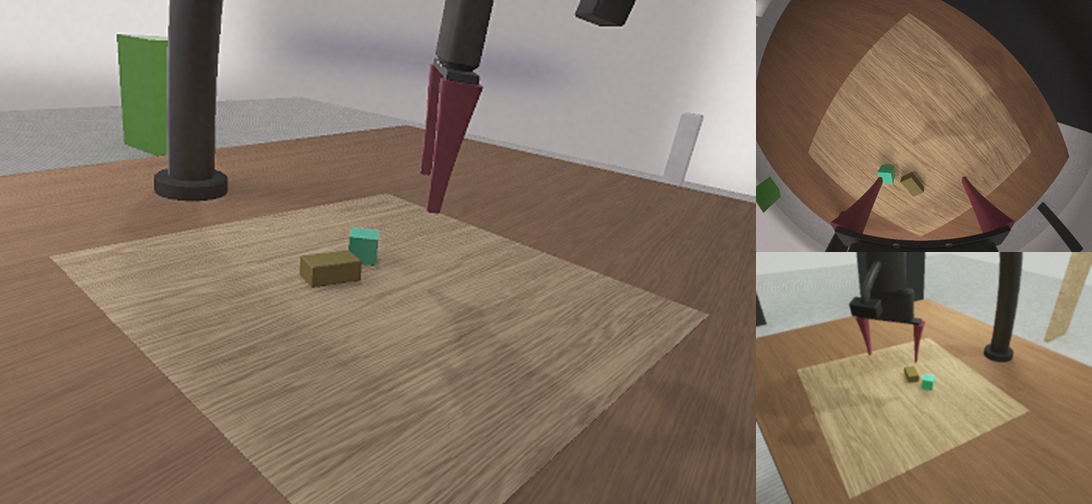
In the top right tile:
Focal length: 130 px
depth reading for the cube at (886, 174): 23.5 cm
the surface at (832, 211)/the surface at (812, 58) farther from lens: The surface at (832, 211)
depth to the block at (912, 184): 24.9 cm
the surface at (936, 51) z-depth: 21.2 cm
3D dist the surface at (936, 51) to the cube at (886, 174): 25.1 cm
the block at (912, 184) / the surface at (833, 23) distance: 41.8 cm
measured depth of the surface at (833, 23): 18.6 cm
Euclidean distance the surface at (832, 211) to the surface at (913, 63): 52.4 cm
